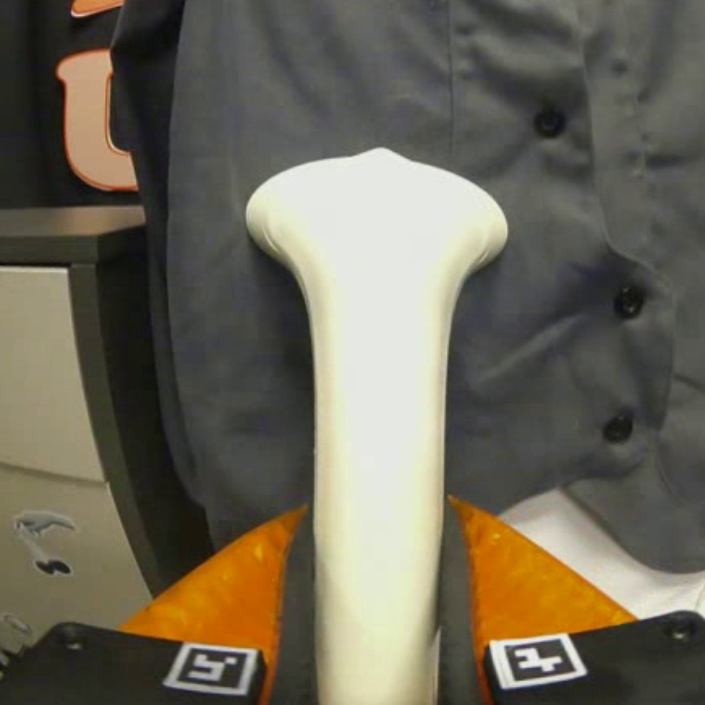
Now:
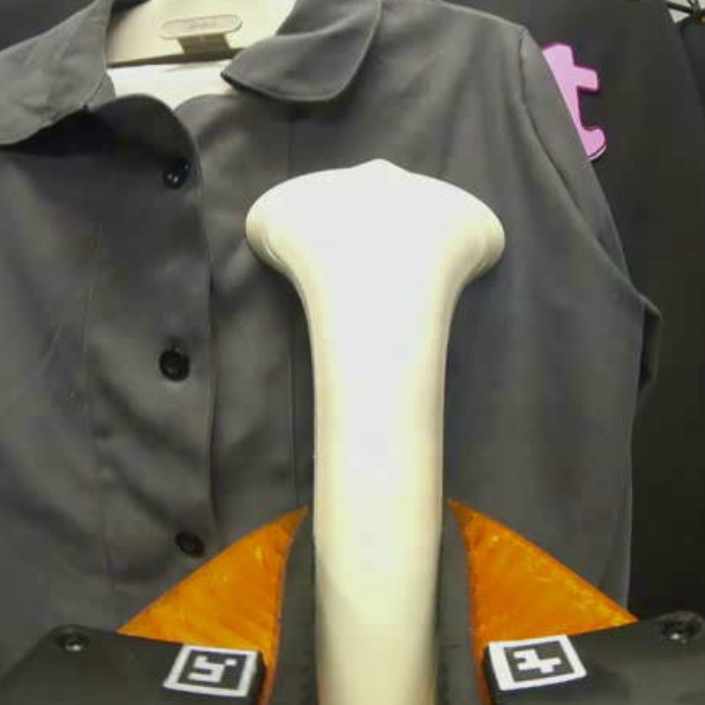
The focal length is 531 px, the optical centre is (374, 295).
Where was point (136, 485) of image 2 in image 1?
[508, 82]
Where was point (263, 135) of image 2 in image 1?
out of view
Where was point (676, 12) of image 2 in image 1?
out of view
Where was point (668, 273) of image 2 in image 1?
out of view
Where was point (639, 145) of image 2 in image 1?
out of view
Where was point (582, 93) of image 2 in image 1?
out of view
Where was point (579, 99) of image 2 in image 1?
out of view
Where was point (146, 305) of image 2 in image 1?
out of view
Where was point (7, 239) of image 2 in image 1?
out of view
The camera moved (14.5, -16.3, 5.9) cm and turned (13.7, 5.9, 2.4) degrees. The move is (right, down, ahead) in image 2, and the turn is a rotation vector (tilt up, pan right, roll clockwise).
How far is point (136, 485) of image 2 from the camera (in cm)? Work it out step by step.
Match in image 1: (508, 82)
Lens distortion: too large to triangulate
Depth ≈ 21.1 cm
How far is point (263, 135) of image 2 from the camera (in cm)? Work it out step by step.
Match in image 1: out of view, so can't triangulate
Depth ≈ 24.4 cm
